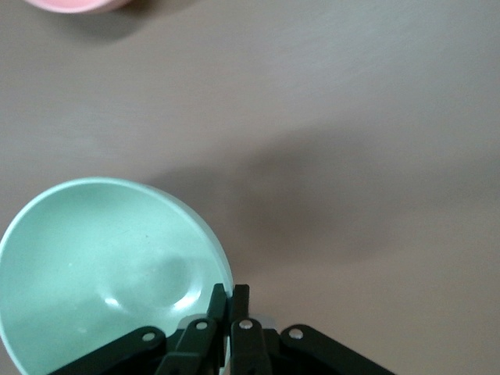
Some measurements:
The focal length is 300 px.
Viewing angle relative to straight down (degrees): 19
